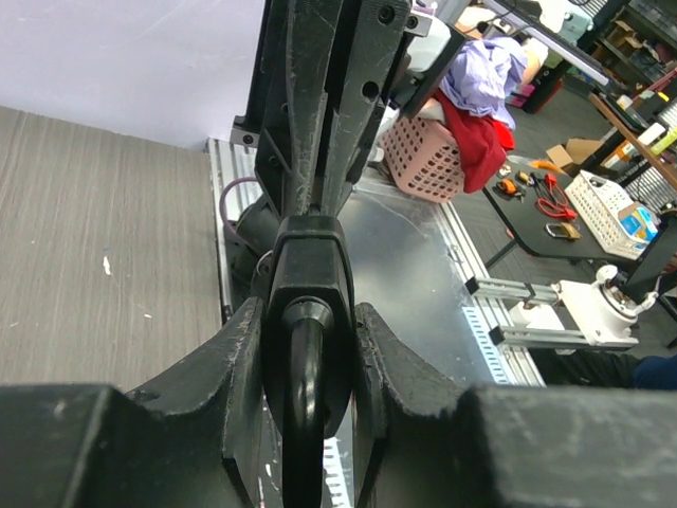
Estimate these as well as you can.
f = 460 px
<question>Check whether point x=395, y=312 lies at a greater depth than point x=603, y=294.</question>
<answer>No</answer>
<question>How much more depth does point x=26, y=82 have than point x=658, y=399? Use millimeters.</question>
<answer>637</answer>
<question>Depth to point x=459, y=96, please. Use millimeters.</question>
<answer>878</answer>
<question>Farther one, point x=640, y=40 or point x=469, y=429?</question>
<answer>point x=640, y=40</answer>
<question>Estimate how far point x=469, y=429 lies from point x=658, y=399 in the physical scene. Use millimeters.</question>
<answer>15</answer>
